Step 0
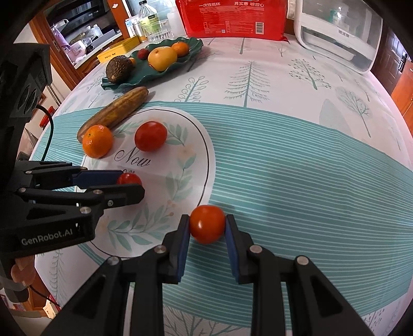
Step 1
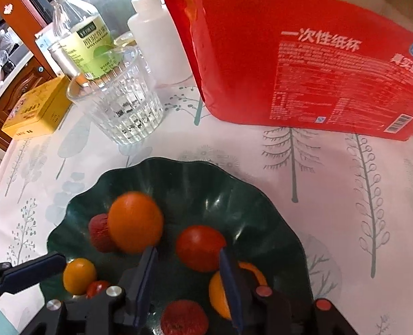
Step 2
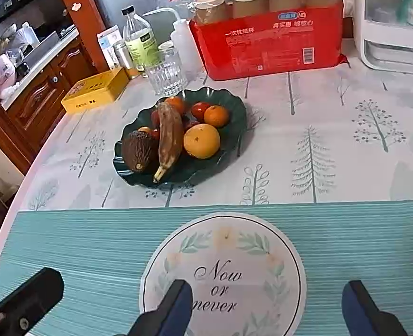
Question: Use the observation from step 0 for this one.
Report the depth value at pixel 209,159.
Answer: Approximately 0.156 meters.

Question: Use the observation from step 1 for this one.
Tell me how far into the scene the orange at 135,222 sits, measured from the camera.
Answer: Approximately 0.135 meters.

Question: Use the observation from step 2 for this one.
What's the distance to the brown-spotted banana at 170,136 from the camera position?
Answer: Approximately 0.428 meters.

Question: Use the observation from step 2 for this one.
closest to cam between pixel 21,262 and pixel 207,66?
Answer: Pixel 21,262.

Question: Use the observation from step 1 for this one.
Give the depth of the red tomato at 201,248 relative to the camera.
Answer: Approximately 0.130 meters.

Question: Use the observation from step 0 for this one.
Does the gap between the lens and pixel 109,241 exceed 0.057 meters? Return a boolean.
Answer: True

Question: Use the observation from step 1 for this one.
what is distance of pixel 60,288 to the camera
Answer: Approximately 0.137 meters.

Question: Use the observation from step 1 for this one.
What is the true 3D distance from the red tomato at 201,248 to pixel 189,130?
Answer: Approximately 0.129 meters.

